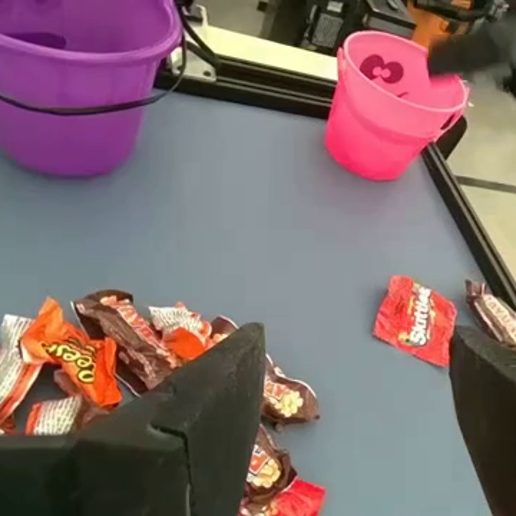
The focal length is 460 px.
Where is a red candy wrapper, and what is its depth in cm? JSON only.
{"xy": [417, 316], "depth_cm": 42.0}
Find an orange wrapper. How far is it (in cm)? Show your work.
Position in the image: (58, 344)
Edge pixels: (32, 325), (114, 380)
Span in pixels = sqrt((114 - 32)^2 + (380 - 325)^2) = 99 px
True span ≈ 5.7 cm
Distance = focal length * true span / span in pixels = 460 * 5.7 / 99 = 26.5 cm
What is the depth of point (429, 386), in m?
0.388
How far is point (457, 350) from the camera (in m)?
0.098
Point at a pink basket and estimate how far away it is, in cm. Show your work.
Position in the image: (397, 108)
Edge pixels: (339, 68), (425, 144)
Span in pixels = sqrt((425 - 339)^2 + (144 - 68)^2) = 115 px
True span ≈ 12.2 cm
Distance = focal length * true span / span in pixels = 460 * 12.2 / 115 = 48.8 cm
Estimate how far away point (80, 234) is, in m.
0.360
